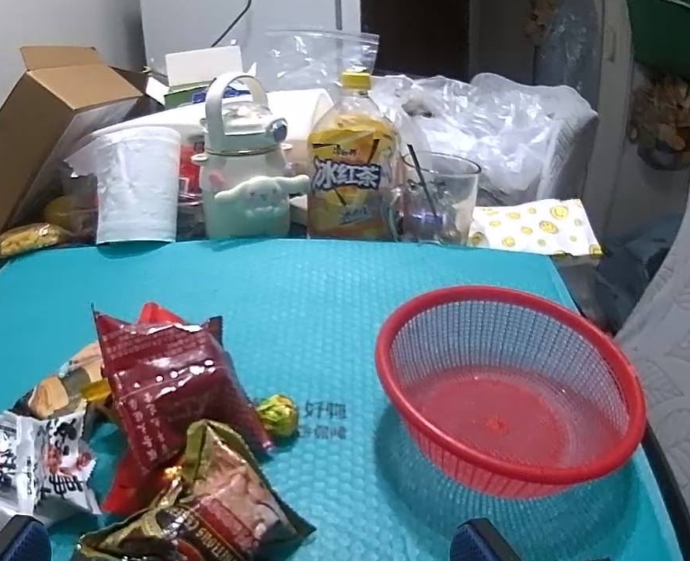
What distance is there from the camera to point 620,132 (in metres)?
1.76

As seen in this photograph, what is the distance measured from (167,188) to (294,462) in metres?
0.34

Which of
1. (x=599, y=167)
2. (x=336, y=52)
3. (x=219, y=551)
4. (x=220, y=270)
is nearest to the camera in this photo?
(x=219, y=551)

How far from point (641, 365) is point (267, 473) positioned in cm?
55.7

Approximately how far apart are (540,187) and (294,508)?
58.9 centimetres

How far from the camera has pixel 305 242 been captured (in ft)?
1.64

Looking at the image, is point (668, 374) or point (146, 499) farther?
point (668, 374)

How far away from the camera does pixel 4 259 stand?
1.633ft

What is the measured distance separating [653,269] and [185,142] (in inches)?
59.15

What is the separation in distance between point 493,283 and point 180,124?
387 mm

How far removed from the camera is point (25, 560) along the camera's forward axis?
7.4 centimetres

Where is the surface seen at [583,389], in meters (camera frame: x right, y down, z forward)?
(0.179, 0.070, 0.323)

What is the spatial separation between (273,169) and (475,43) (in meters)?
3.69

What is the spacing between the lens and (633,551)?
225 mm

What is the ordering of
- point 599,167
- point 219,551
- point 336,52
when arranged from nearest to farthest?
point 219,551
point 336,52
point 599,167

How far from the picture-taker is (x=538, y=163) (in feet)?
2.19

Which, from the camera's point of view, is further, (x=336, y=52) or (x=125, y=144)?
(x=336, y=52)

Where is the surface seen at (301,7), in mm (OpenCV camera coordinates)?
(-66, -638, 1004)

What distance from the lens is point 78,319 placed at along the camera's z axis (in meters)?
0.40

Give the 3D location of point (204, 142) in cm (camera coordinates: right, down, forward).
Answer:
(-15.7, -16.7, 54.4)

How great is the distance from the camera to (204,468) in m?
0.22

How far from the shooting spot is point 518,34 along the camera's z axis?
9.549ft

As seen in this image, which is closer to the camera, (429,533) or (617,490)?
(429,533)
